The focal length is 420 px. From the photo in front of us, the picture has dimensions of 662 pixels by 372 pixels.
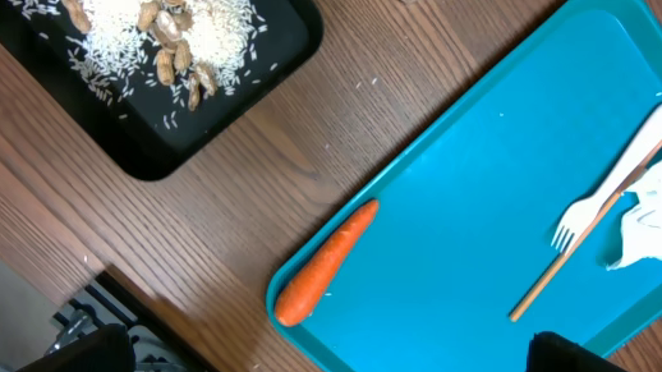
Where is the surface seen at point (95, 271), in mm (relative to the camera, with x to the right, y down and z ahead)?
(-211, 77, 366)

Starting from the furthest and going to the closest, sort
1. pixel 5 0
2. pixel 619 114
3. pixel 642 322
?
pixel 642 322
pixel 619 114
pixel 5 0

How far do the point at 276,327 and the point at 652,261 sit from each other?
1.216 ft

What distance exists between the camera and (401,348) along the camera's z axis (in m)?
0.404

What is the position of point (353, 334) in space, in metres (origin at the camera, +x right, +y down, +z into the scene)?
(0.022, 0.144, 0.396)

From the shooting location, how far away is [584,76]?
0.355 meters

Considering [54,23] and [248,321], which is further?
[248,321]

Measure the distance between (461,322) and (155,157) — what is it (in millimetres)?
322

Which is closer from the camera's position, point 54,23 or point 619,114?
point 54,23

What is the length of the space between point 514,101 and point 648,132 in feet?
0.407

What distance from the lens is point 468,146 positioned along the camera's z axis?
1.186ft

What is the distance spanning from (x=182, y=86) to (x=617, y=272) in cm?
43.8

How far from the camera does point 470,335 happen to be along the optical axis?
15.98 inches

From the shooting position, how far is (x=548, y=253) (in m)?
0.390

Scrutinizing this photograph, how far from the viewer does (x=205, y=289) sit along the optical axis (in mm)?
377

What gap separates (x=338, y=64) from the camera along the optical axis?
34.0 cm

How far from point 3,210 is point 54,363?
0.361 m

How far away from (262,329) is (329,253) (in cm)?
10.6

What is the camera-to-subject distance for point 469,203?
14.70 inches

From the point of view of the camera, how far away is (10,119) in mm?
331

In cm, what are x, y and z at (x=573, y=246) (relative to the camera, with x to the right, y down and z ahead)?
(22.7, 5.7, 38.5)

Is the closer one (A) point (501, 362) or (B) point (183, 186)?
(B) point (183, 186)

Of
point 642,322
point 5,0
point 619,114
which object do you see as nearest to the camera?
point 5,0
